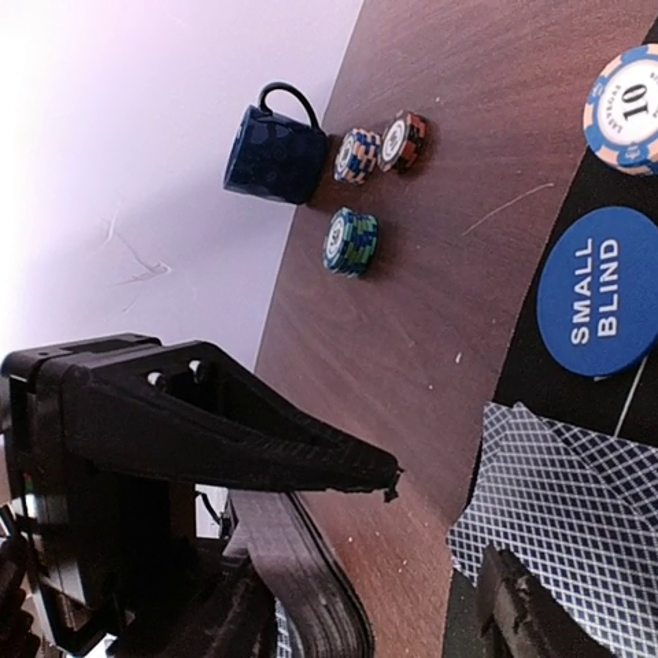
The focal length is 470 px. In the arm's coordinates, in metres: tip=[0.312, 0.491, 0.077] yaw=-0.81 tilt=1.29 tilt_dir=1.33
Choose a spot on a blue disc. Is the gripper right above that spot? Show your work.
Blue disc: pixel (607, 280)
Going straight down, the gripper lands at: (380, 574)
Offset right in the picture ≈ 0.040 m
Offset up in the picture ≈ 0.070 m
Picture right, in the arm's axes = (cos(yaw), sin(yaw)) = (cos(-0.81), sin(-0.81)) = (0.689, -0.724)
Picture up, in the arm's axes = (-sin(yaw), cos(yaw)) = (0.724, 0.689)
Move = offset right * picture right + offset up * picture up = 0.040 * (0.689, -0.724) + 0.070 * (0.724, 0.689) = (0.078, 0.019) m
New position = tip + move = (0.312, 0.491) + (0.078, 0.019) = (0.390, 0.510) m
Length of the move = sqrt(0.078^2 + 0.019^2) = 0.080 m
Lined up (within 0.02 m)? 0.080 >= 0.02, so no
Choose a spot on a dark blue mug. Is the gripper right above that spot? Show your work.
Dark blue mug: pixel (278, 154)
Going straight down, the gripper lands at: (380, 574)
Offset right in the picture ≈ -0.184 m
Offset up in the picture ≈ 0.346 m
Picture right, in the arm's axes = (cos(yaw), sin(yaw)) = (cos(-0.81), sin(-0.81)) = (0.689, -0.724)
Picture up, in the arm's axes = (-sin(yaw), cos(yaw)) = (0.724, 0.689)
Move = offset right * picture right + offset up * picture up = -0.184 * (0.689, -0.724) + 0.346 * (0.724, 0.689) = (0.124, 0.372) m
New position = tip + move = (0.312, 0.491) + (0.124, 0.372) = (0.436, 0.863) m
Length of the move = sqrt(0.124^2 + 0.372^2) = 0.392 m
Lined up (within 0.02 m)? 0.392 >= 0.02, so no
